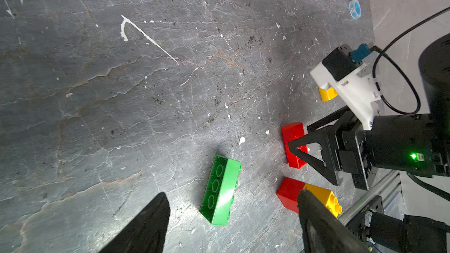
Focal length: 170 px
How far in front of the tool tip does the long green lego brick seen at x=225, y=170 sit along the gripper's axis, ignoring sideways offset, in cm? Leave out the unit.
7.8
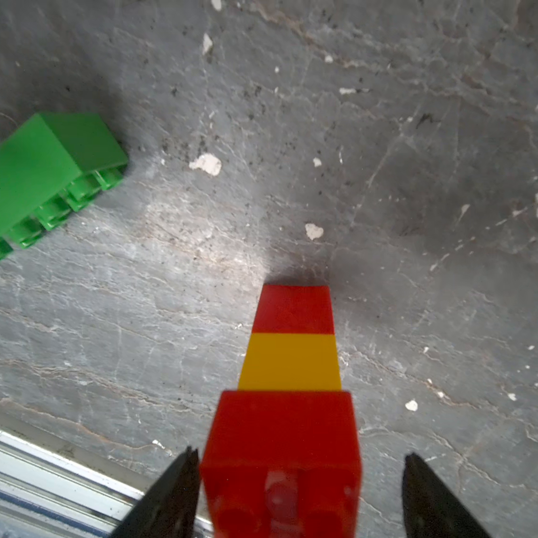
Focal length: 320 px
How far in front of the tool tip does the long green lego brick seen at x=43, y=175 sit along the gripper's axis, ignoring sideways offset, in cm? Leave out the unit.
4.5
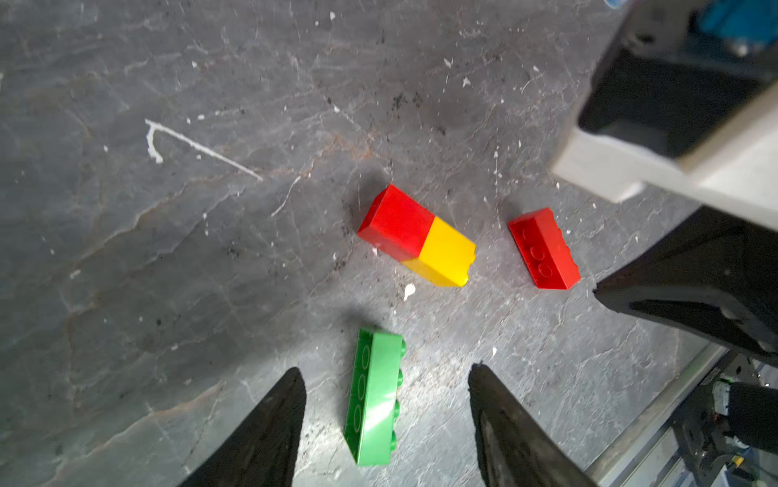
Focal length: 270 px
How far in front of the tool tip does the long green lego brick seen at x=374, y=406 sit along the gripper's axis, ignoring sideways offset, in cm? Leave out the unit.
3.2
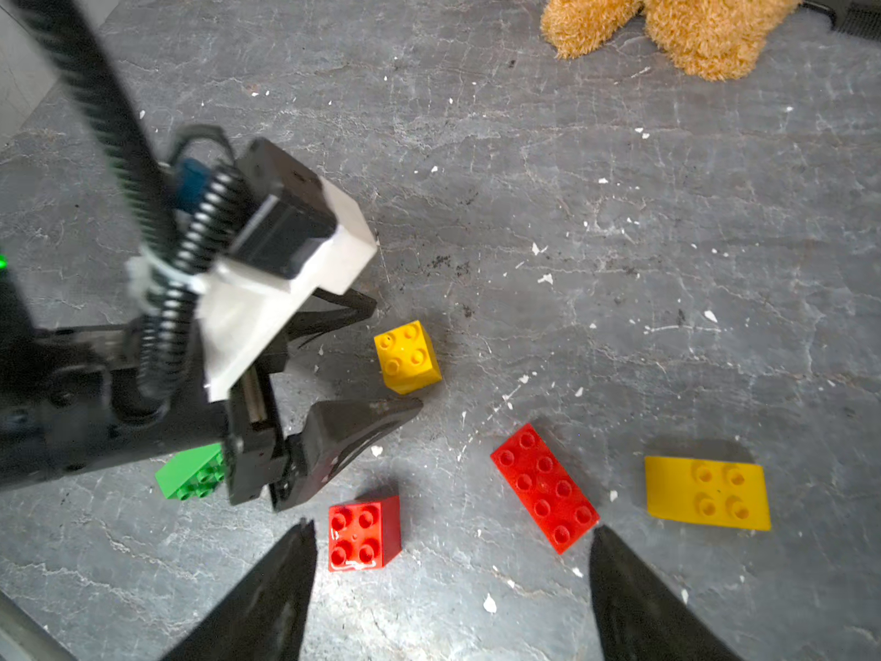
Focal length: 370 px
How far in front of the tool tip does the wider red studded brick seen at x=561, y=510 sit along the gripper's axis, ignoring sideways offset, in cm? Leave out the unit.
8.8
